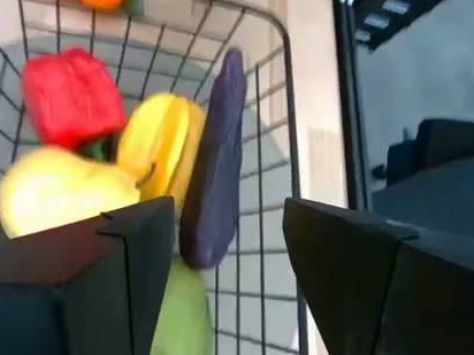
Sliding the red pepper over to the pale yellow fruit located at [58, 194] would move it in the image in this vertical direction: down.
Moving the yellow star-shaped fruit located at [159, 147] over to the red pepper requires a horizontal shift in the frame to the left.
The purple eggplant lies, in relation to the pale yellow fruit located at [58, 194], on the right side of it in the image.
Vertical direction of the purple eggplant from the red pepper in the frame: down
